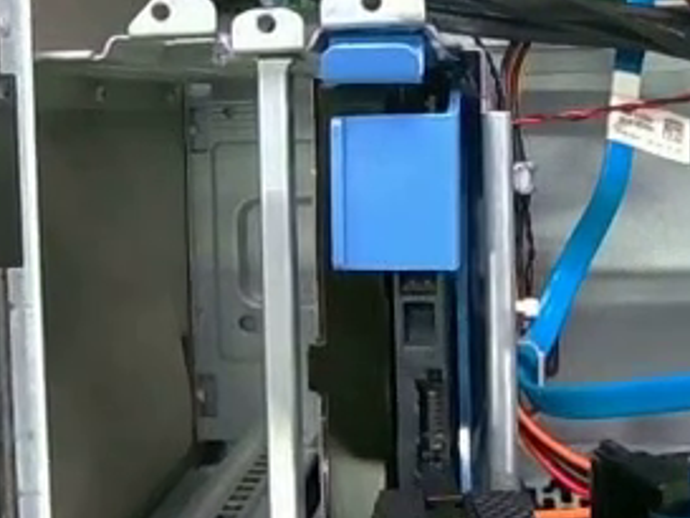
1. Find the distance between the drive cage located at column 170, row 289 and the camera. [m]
Somewhere near 0.308 m.
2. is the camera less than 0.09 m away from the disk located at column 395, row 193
nope
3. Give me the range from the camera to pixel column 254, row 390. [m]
It's about 0.335 m away.
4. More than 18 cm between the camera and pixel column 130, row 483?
yep
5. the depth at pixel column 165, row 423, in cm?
Pixel column 165, row 423 sits about 29.8 cm away.
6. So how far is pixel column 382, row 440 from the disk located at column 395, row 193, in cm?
Roughly 4.4 cm in a straight line.
